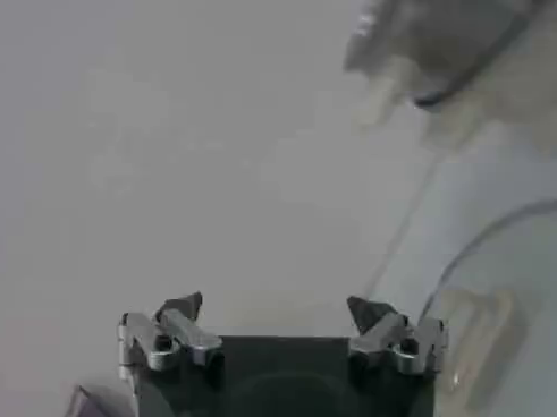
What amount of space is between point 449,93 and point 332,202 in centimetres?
39.1

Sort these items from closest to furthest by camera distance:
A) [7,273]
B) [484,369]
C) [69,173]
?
[484,369] → [69,173] → [7,273]

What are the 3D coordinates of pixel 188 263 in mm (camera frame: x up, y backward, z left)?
(-102, -686, 167)

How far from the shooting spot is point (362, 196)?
0.645 m

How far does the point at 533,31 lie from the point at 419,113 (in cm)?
41.3

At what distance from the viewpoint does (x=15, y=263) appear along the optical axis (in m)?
0.696

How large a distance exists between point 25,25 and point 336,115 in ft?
1.739

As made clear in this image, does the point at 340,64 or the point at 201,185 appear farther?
the point at 201,185

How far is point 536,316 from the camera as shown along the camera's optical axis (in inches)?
12.38

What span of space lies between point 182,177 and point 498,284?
1.593ft

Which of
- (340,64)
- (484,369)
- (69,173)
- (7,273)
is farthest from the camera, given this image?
(7,273)

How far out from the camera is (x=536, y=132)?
0.982 ft

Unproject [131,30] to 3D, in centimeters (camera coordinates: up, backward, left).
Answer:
(28.6, -58.4, 23.7)

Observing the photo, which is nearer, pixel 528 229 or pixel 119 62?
pixel 528 229

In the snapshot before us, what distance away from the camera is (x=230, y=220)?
2.174 feet

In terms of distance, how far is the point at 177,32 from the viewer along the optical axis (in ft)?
1.910

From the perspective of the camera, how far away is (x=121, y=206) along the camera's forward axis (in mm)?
661

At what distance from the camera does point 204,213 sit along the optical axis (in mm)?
661

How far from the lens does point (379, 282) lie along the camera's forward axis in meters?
0.669

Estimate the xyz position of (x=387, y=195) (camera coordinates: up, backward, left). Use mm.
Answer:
(22, -643, -183)

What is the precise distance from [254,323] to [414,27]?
1.973 feet

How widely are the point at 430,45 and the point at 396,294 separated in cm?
43.0

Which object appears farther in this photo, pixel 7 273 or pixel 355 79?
pixel 7 273
